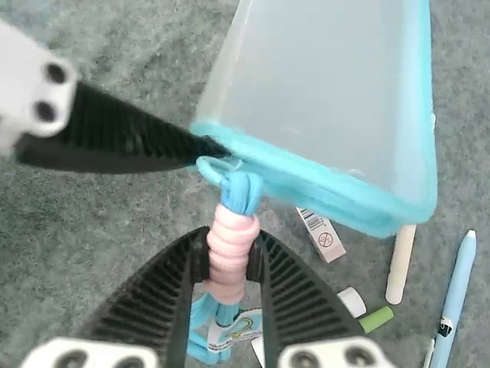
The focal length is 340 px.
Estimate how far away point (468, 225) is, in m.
0.269
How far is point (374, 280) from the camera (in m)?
0.257
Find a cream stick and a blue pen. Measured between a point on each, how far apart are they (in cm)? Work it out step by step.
Cream stick: pixel (401, 264), depth ≈ 25.7 cm
Blue pen: pixel (456, 284), depth ≈ 26.3 cm
Offset in the image plane ≈ 4.7 cm
Depth offset = 26.3 - 25.7 = 0.6 cm
Straight-line distance = sqrt(offset in the image plane^2 + depth offset^2) = sqrt(4.7^2 + 0.6^2) = 4.7 cm
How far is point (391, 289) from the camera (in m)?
0.256
